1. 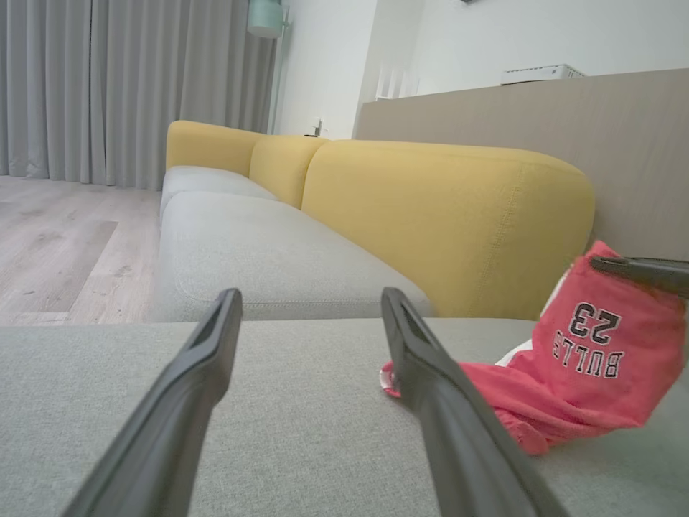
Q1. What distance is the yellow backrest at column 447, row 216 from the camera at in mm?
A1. roughly 859 millimeters

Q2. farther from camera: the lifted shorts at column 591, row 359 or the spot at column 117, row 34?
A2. the spot at column 117, row 34

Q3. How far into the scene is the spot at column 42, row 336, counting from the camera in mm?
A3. roughly 322 millimeters

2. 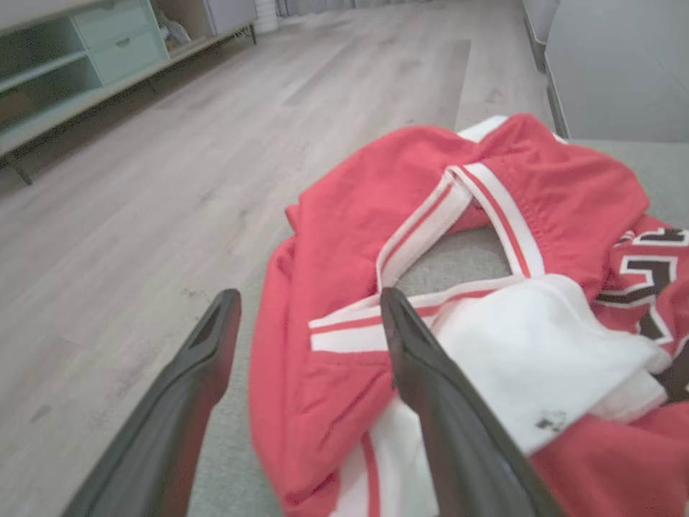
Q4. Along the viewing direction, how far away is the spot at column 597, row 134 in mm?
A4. roughly 656 millimeters

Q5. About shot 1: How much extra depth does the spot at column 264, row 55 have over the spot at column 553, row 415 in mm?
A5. roughly 3092 millimeters

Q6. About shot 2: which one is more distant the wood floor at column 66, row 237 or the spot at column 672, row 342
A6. the wood floor at column 66, row 237

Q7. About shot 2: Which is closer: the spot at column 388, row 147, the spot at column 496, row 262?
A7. the spot at column 496, row 262

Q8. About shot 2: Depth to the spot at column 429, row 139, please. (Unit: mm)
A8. roughly 254 millimeters

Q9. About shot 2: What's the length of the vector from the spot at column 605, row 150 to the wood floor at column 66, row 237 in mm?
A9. roughly 1234 millimeters

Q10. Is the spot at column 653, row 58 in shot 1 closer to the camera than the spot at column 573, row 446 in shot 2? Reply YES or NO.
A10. NO

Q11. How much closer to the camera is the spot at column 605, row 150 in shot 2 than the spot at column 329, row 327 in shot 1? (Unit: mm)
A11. 170 millimeters

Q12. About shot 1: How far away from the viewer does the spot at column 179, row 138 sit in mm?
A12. roughly 2537 millimeters

